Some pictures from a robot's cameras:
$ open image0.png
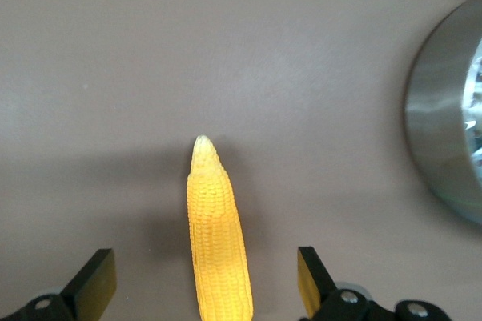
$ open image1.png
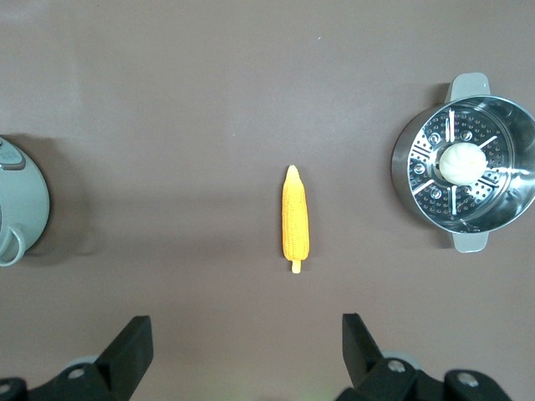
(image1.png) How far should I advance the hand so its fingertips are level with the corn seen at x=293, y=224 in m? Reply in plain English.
0.444m ahead.

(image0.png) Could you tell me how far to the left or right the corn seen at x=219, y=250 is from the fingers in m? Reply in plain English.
Approximately 0.005m to the right.

